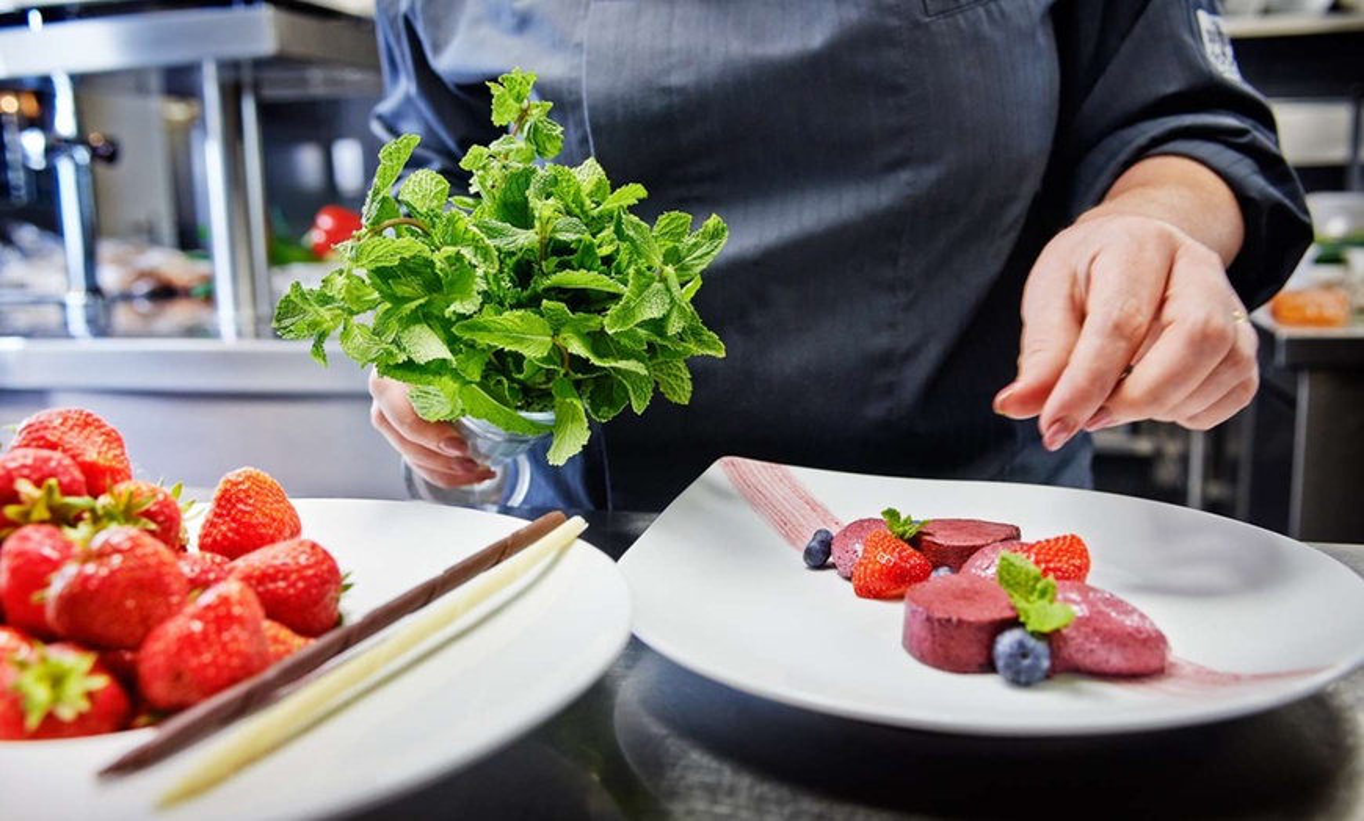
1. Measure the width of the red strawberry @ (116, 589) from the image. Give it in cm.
3.3cm
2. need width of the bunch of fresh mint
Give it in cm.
15.4cm
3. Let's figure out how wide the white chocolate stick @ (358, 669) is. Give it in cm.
0.7cm
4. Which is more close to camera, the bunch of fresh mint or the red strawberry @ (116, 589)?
The red strawberry
